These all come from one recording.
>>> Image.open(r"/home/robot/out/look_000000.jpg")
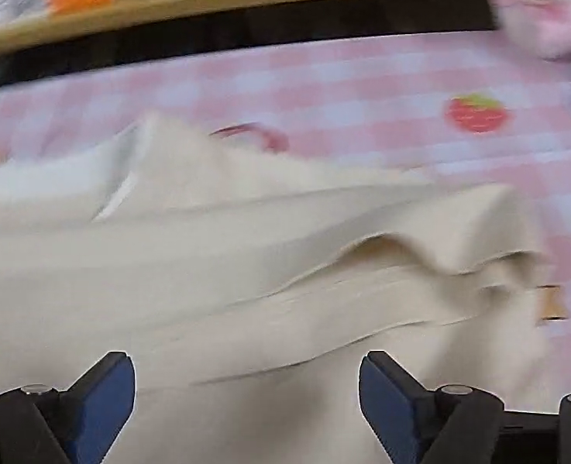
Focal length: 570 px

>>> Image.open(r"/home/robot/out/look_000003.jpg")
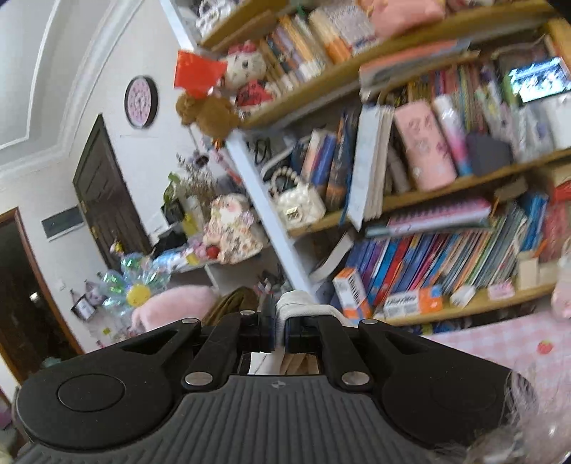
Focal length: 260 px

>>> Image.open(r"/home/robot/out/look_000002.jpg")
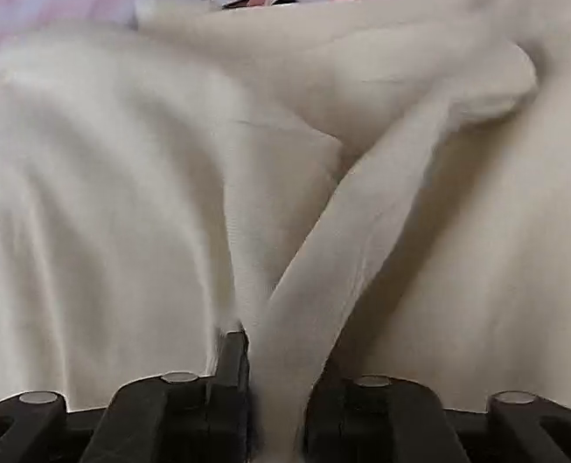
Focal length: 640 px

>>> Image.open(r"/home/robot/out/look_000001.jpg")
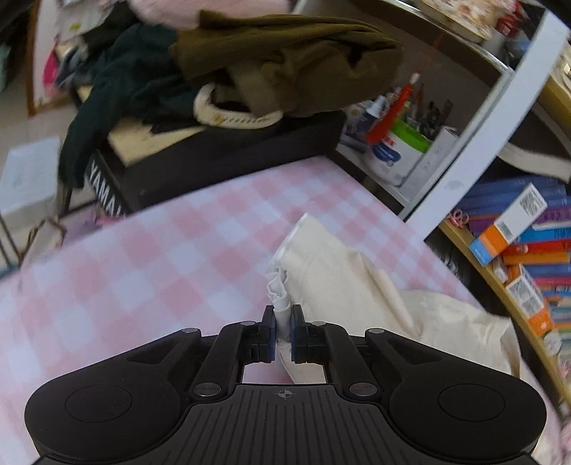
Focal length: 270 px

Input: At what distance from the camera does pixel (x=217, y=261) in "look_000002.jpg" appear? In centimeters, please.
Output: 15.1 cm.
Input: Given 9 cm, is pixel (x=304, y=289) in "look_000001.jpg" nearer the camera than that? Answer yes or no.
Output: No.
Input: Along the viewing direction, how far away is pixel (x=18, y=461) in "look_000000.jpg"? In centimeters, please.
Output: 6.8 cm.
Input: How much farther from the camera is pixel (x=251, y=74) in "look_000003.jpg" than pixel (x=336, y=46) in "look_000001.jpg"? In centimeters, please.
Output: 34.5 cm.
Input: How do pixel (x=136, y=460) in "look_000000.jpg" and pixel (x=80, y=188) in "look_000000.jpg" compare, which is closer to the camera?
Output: Pixel (x=136, y=460) in "look_000000.jpg".
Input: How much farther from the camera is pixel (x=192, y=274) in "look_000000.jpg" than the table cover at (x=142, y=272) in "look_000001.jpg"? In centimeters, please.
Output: 8.2 cm.
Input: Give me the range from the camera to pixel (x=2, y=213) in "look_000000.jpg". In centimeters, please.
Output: 30.8 cm.
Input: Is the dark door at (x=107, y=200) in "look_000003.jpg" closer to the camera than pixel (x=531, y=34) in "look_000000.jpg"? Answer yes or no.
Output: No.
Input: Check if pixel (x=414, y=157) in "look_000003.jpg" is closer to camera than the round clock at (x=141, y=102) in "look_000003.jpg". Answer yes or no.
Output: Yes.
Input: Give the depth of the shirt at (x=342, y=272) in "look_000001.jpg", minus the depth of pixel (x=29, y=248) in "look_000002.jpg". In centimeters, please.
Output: 6.5 cm.
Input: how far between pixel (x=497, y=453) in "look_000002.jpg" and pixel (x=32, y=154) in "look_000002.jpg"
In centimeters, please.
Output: 16.0 cm.
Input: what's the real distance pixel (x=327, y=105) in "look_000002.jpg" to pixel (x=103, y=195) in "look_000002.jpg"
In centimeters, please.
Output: 6.4 cm.
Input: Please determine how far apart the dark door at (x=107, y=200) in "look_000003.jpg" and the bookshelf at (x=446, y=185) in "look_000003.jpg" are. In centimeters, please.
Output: 214.9 cm.
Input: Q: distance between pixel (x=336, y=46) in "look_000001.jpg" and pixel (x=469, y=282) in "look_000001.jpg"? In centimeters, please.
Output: 40.4 cm.
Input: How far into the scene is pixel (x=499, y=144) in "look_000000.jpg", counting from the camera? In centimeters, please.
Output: 31.4 cm.
